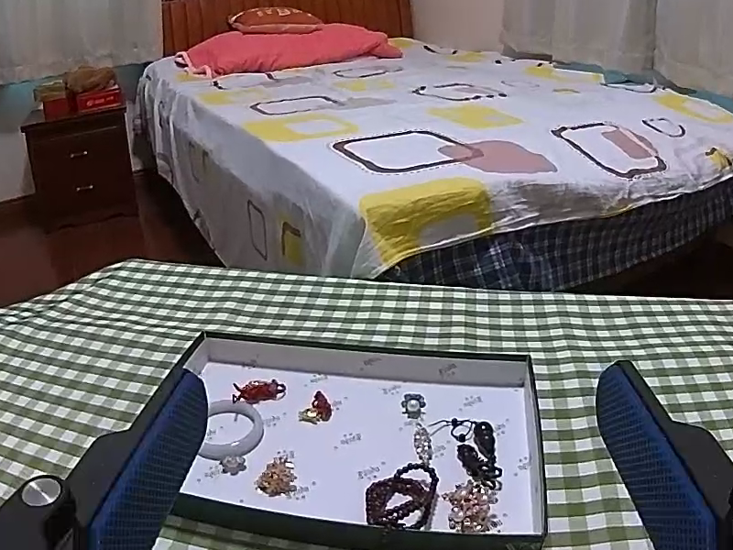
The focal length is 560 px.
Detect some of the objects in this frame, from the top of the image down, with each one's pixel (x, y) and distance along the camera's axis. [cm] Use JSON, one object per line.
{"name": "red pillow", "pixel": [268, 19], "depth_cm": 232.0}
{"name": "red pillow", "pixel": [222, 54], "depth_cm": 219.2}
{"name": "wooden nightstand", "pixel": [82, 170], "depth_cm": 209.2}
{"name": "red cord bracelet", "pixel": [255, 391], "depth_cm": 50.1}
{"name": "white bangle bracelet", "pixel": [239, 447], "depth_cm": 43.5}

